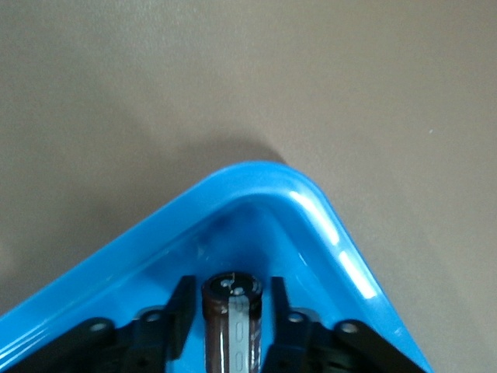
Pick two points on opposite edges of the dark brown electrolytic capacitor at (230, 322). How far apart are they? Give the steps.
Physical size: about 2.5 cm
Edge pixels: (205, 322), (260, 322)
Apparent size = 260 - 205 = 55 px
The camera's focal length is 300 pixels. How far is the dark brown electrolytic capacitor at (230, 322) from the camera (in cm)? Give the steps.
Distance from the camera = focal length * physical size / apparent size = 300 * 2.5 / 55 = 13.6 cm
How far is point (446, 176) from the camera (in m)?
0.165
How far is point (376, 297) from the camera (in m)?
0.140
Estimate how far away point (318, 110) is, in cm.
15.1
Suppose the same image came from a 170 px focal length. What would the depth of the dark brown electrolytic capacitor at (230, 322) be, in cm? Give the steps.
Distance from the camera = focal length * physical size / apparent size = 170 * 2.5 / 55 = 7.7 cm
